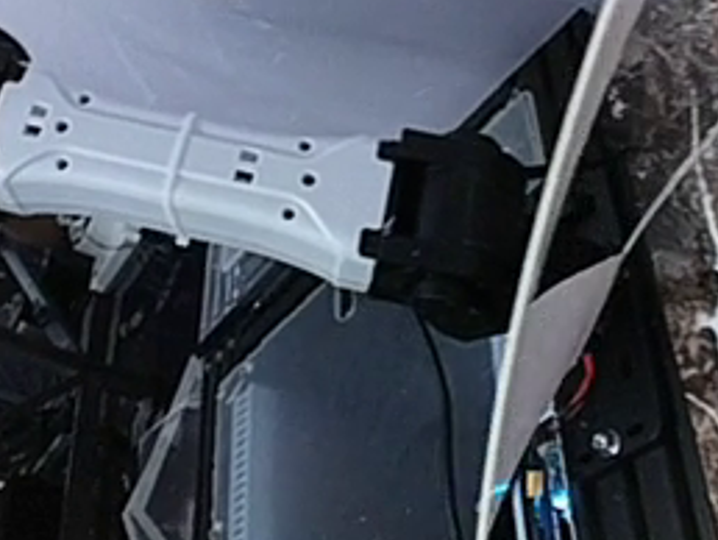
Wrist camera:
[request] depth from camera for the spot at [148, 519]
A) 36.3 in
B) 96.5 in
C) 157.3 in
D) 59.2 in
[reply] D) 59.2 in
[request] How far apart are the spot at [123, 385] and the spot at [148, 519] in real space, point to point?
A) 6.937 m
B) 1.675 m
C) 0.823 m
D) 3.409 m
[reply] B) 1.675 m
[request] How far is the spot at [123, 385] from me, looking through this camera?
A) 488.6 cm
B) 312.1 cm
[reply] B) 312.1 cm
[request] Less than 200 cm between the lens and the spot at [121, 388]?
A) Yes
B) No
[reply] B) No
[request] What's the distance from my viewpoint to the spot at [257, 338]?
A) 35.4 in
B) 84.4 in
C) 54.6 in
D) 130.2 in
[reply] A) 35.4 in
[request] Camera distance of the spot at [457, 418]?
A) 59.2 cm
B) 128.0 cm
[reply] A) 59.2 cm
